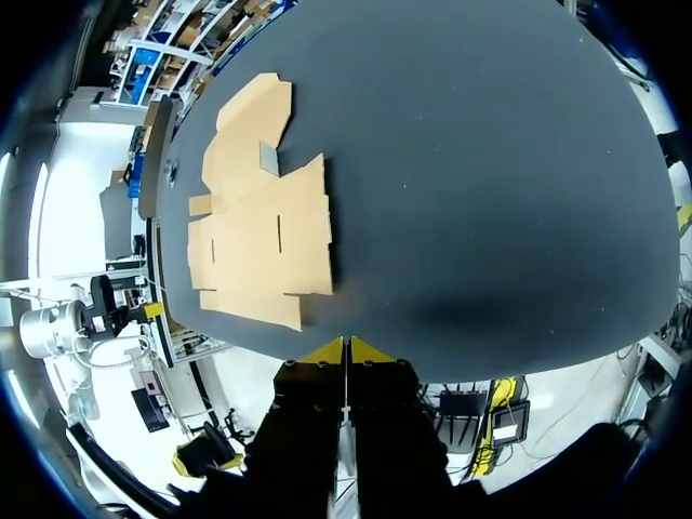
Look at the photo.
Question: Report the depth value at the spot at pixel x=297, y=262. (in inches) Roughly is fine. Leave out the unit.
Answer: 10

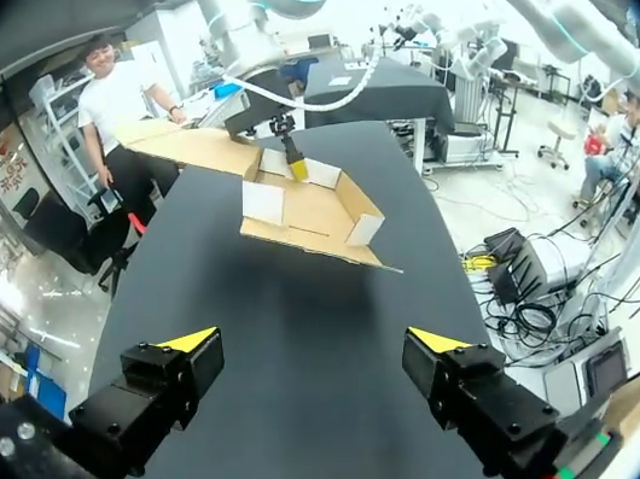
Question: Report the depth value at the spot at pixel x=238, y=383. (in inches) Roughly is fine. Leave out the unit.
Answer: 11

